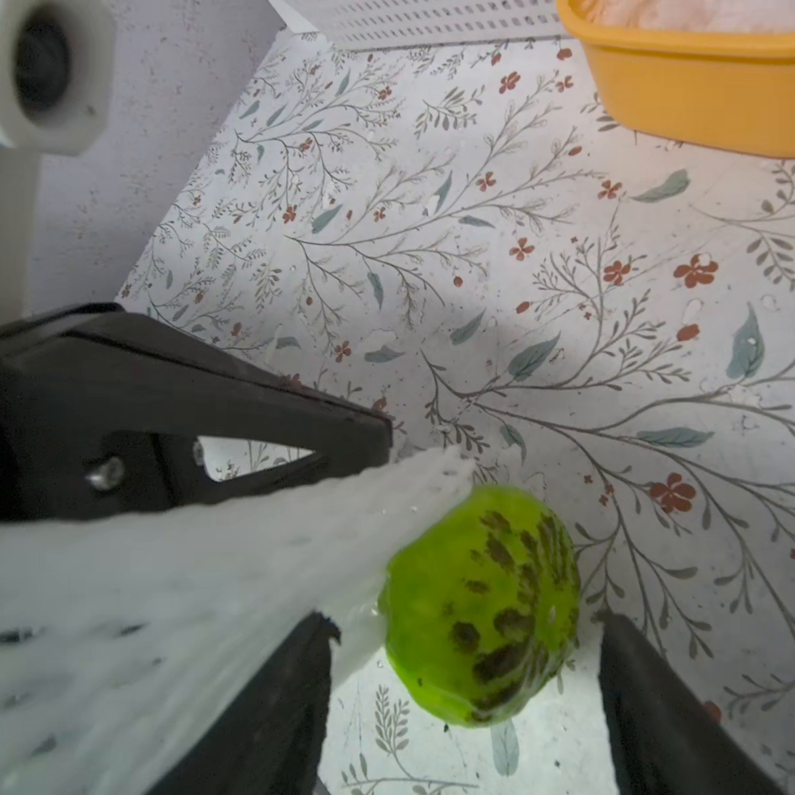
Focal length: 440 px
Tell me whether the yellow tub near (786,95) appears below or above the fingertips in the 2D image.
above

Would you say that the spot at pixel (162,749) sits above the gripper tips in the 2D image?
no

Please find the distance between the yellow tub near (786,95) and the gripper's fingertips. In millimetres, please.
212

